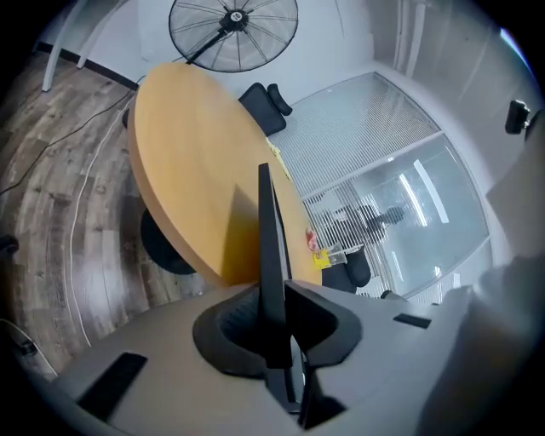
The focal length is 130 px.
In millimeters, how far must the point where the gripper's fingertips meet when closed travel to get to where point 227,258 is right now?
57

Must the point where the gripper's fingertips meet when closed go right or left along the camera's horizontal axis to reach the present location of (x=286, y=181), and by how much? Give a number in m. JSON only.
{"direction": "right", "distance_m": 0.066}

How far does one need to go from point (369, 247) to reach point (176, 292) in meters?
1.34

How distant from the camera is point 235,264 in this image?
0.13 metres

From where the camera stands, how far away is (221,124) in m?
0.24

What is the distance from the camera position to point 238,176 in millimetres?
219

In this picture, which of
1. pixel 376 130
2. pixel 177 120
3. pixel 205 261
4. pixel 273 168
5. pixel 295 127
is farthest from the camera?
pixel 295 127

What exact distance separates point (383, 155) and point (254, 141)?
42.01 inches

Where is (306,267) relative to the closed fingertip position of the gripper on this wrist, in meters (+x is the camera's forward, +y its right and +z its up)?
(0.255, 0.092, -0.098)

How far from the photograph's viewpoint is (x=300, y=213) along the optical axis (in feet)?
2.19

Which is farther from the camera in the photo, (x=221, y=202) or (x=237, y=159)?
(x=237, y=159)

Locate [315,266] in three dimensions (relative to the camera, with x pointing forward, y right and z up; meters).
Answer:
(0.477, 0.166, -0.193)

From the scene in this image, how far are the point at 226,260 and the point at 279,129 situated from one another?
139.6 centimetres

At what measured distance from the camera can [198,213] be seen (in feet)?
0.37

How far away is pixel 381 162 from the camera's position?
0.81 m

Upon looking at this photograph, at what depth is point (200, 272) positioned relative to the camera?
105 mm

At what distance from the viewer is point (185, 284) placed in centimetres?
64.4

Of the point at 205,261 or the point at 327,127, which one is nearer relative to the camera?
the point at 205,261

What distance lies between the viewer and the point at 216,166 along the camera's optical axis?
0.17m

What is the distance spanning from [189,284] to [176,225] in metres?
0.83

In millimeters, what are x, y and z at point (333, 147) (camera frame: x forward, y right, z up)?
(986, 524, 611)

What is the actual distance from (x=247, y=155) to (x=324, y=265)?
480mm

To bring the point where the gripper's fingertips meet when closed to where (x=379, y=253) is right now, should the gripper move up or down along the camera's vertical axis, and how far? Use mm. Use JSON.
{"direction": "down", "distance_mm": 221}

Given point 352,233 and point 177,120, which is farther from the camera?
point 352,233

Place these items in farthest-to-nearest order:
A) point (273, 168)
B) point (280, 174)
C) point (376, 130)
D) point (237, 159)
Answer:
point (376, 130)
point (280, 174)
point (273, 168)
point (237, 159)

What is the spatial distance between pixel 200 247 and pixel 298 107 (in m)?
1.67

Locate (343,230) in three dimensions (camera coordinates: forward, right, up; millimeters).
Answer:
(928, 546, -101)
